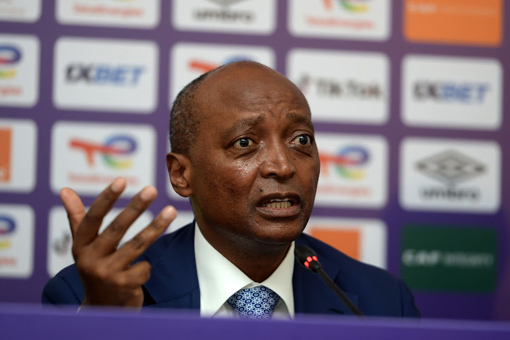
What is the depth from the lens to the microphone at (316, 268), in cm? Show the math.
Edge pixels: (295, 246), (362, 313)
True span across the view: about 22.0 cm
Span in the image = sqrt((362 - 295)^2 + (313 - 246)^2) = 95 px
Focal length: about 1170 px
Distance = focal length * true span / span in the image = 1170 * 22.0 / 95 = 270.9 cm
